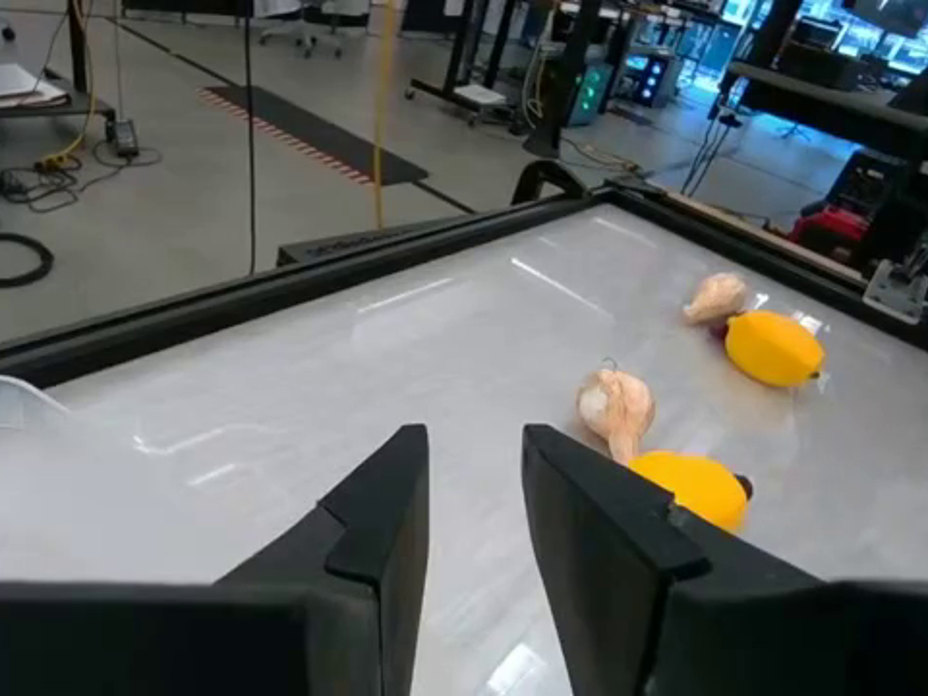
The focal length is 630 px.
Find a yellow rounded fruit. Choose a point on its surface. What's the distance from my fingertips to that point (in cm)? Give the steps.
Where the fingertips would meet: pixel (475, 464), depth ≈ 11.0 cm
Yellow rounded fruit: pixel (774, 348), depth ≈ 44.9 cm
Ahead = object depth - fingertip depth = 44.9 - 11.0 = 33.9 cm
Right of the fingertips ≈ 24.8 cm
Down from the fingertips ≈ -2.3 cm
Distance = √(ahead² + right² + down²) = √(33.9² + 24.8² + (-2.3)²) = 42.1 cm
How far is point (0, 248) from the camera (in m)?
1.860
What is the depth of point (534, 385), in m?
0.393
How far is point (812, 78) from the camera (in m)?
1.170
